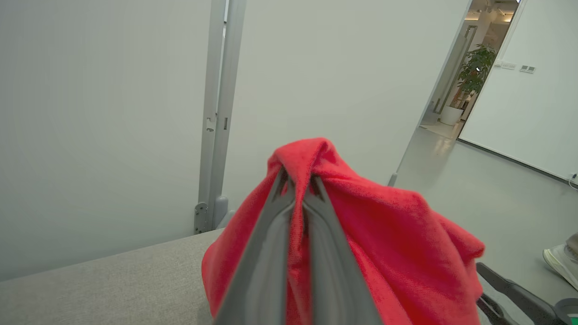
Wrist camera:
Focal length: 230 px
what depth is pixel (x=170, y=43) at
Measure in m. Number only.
0.467

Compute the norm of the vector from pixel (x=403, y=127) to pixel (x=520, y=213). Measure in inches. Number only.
69.8

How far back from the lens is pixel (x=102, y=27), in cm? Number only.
39.7

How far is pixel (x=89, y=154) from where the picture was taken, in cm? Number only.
47.5

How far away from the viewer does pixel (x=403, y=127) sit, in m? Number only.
1.080

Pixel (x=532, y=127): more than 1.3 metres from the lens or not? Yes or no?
yes

